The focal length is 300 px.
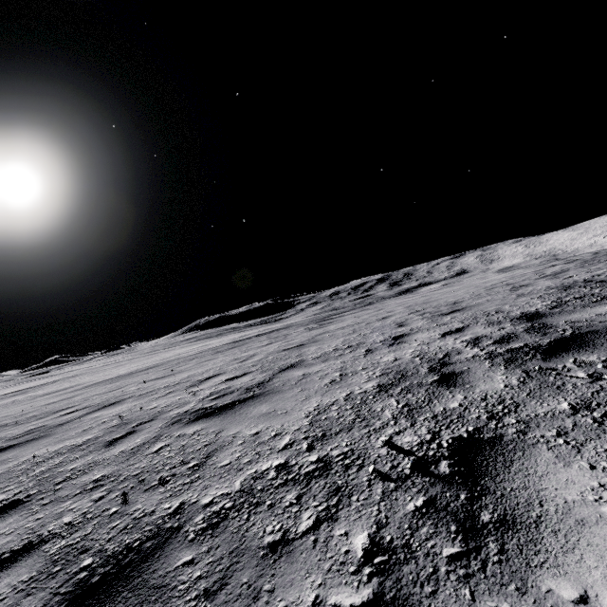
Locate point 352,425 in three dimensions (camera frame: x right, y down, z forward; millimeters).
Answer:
(434, 1084, 2699)

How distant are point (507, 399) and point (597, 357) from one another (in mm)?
1123

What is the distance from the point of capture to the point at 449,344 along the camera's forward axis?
174 inches

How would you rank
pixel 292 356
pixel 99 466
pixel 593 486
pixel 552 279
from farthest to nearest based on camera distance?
pixel 552 279 → pixel 292 356 → pixel 99 466 → pixel 593 486

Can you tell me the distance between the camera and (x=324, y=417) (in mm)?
3002

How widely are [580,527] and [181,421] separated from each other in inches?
156

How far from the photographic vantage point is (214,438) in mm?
3195

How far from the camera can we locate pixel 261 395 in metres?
4.30

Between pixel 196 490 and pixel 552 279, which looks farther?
pixel 552 279

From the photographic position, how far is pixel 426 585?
1.21 metres

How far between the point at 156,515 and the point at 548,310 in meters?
5.94

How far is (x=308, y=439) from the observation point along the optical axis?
2.65 m

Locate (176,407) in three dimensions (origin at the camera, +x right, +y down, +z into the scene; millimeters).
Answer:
(-2017, 1655, 4836)

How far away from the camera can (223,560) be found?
160 centimetres

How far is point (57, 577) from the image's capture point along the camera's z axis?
1796 millimetres

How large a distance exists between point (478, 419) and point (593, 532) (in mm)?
1035

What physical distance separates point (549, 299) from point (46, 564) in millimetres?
7713

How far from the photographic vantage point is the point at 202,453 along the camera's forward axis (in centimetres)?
292

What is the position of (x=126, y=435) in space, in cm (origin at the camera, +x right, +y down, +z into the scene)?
(-235, 176, 404)

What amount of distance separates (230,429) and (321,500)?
1.75m

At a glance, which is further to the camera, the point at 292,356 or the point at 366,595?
the point at 292,356

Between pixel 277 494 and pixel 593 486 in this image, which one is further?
pixel 277 494

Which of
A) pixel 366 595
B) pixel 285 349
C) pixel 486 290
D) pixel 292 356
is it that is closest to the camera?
pixel 366 595
